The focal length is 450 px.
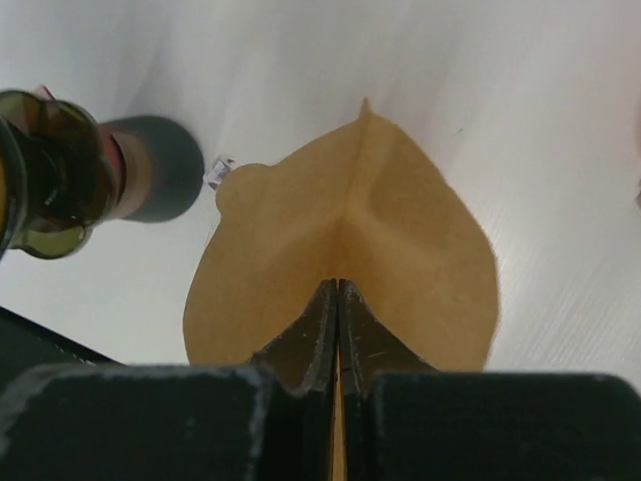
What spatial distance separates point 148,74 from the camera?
0.38m

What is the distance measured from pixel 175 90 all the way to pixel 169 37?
0.139ft

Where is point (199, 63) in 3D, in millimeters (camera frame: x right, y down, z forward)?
(-99, -146, 372)

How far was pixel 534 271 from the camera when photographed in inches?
14.03

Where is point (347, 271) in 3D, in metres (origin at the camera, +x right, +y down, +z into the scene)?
(0.011, 0.012, 0.177)

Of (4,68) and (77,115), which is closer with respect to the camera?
(77,115)

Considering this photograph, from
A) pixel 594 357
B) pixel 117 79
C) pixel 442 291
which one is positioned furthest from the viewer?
pixel 117 79

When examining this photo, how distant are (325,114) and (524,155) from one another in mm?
161

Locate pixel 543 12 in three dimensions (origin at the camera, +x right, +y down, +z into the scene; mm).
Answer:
(168, -172, 324)

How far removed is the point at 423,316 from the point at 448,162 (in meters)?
0.22

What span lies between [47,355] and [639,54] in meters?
0.57

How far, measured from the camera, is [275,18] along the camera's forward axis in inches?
14.02

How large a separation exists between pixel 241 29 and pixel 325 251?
265 millimetres

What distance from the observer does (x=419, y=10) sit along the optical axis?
33.8 cm

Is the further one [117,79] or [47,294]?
[47,294]

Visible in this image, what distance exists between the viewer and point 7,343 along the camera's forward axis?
0.44m

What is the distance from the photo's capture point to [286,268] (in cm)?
16.0

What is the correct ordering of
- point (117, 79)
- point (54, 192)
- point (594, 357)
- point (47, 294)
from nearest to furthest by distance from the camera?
point (54, 192) → point (594, 357) → point (117, 79) → point (47, 294)

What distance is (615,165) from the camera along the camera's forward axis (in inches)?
13.13

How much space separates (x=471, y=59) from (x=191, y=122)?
9.14 inches

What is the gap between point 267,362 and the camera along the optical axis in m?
0.08

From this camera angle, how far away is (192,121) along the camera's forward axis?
1.249ft

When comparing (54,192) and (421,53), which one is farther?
(421,53)
